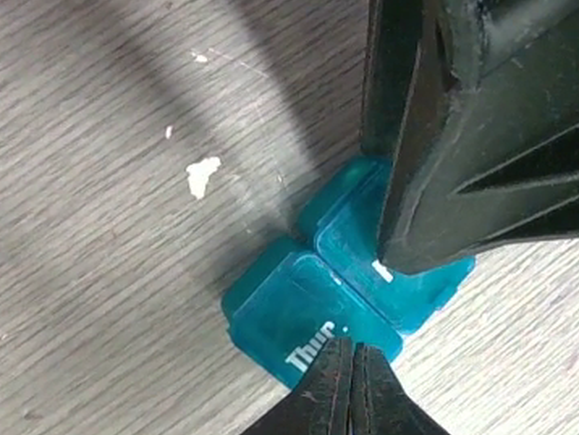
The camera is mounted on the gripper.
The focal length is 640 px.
Say which is more distant from the camera: the point at (70, 377) or the point at (536, 159).
the point at (70, 377)

i need the depth for the point at (505, 312)
0.193 m

So how far away from us is the point at (498, 15) in this picture?
0.067 m

Are the camera and the point at (443, 233) separated by more than 0.05 m?
yep

How far off is the point at (223, 343) from whoever took this picture?
0.169 m

Find the depth of the point at (479, 371).
0.195 m

